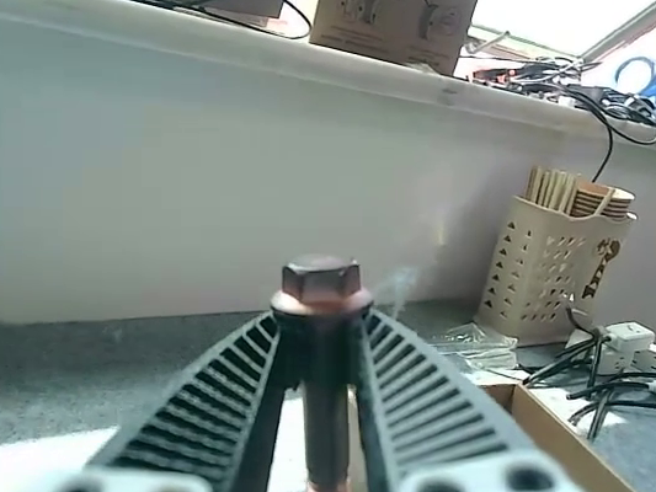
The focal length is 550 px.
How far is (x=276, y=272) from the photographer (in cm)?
56.5

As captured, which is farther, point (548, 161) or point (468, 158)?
point (548, 161)

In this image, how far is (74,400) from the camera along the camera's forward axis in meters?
0.386

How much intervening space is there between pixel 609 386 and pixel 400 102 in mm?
350

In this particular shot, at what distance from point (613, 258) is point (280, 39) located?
0.453 meters

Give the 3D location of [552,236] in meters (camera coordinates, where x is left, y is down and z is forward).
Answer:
(-0.234, -0.010, 0.577)

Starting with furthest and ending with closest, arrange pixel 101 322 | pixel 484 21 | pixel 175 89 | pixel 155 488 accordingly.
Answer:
pixel 484 21, pixel 101 322, pixel 175 89, pixel 155 488

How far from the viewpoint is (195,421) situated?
3.64 inches

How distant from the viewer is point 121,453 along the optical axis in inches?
3.40

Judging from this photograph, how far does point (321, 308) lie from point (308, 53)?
1.303 feet

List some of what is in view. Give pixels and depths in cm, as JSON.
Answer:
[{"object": "copper bolt", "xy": [321, 287], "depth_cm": 11.0}]

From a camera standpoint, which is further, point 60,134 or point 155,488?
point 60,134

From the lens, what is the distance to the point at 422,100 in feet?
1.767

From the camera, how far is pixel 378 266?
627 millimetres

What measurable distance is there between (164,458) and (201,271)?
0.447 metres

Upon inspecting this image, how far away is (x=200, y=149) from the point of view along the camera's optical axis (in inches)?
18.84

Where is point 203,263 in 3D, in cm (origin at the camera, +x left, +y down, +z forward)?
(11.6, 1.7, 52.2)

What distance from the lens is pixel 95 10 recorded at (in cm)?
37.8
